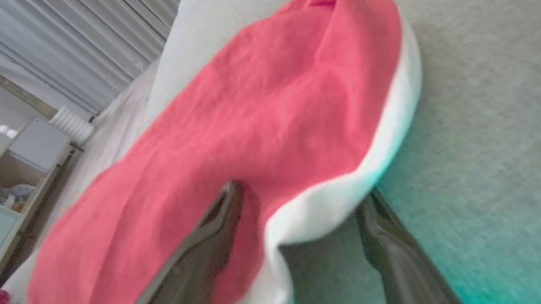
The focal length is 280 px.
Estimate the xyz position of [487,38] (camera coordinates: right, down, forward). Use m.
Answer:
(0.092, -0.048, 0.110)

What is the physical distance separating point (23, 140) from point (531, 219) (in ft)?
10.138

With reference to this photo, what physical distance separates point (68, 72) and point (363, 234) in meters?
4.173

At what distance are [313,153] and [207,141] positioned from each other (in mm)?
43

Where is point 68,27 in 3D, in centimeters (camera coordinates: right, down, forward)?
(-216.0, -133.7, 315.3)

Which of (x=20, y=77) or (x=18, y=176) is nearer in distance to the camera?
(x=18, y=176)

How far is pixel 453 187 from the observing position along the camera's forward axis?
3.37 inches

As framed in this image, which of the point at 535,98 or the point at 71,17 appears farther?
the point at 71,17

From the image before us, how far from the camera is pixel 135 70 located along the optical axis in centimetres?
353.6

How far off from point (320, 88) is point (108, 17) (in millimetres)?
3824

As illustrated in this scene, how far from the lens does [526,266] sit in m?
0.064

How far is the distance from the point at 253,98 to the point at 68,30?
12.973 feet

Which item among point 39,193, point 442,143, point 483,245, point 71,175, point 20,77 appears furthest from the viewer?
point 20,77

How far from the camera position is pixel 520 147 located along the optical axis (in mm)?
80

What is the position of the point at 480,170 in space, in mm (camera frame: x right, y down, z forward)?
(68, 6, 83)

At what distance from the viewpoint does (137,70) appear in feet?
11.593

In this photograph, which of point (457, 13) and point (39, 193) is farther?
point (39, 193)

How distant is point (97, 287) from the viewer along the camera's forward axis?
10.4 centimetres

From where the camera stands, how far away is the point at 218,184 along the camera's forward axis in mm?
104

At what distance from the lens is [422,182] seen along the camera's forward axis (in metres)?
0.093

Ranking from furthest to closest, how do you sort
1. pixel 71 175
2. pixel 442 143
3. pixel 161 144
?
1. pixel 71 175
2. pixel 161 144
3. pixel 442 143

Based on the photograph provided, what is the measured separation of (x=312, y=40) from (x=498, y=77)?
75mm

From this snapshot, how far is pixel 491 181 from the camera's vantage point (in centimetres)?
7.9
